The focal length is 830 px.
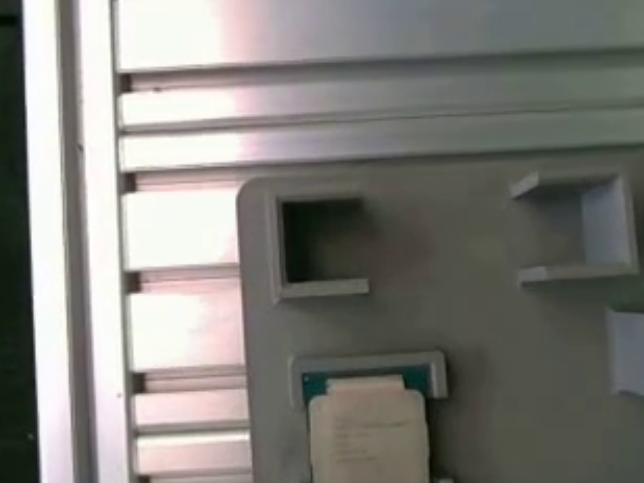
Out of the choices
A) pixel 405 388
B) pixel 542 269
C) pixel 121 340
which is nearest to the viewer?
pixel 542 269

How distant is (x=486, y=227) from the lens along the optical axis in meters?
0.32

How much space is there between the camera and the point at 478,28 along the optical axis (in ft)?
1.10

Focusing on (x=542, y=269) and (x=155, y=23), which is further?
(x=155, y=23)

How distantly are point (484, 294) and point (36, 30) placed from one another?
208 millimetres

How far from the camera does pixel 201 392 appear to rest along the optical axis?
0.33 m

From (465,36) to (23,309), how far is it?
986 mm

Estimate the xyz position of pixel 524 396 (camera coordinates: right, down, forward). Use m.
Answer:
(0.078, 0.060, 0.320)

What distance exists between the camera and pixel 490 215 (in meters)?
0.32

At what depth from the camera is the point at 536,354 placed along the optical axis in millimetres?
321

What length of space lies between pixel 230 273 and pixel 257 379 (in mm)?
44

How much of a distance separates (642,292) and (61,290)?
229mm

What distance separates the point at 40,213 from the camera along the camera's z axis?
33.0 cm

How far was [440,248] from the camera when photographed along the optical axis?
323 millimetres

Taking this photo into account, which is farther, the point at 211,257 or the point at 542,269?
the point at 211,257

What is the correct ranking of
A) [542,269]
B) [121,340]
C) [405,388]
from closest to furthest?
[542,269] → [405,388] → [121,340]

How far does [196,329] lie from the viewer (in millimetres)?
329

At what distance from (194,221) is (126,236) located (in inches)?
1.11

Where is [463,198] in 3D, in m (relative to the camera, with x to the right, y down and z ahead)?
(0.056, -0.017, 0.324)

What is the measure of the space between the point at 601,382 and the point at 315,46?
0.571 feet

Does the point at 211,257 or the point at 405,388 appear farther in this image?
the point at 211,257

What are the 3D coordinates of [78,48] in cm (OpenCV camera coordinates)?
(-10.0, -7.9, 33.8)

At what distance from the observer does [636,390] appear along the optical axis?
0.30 m
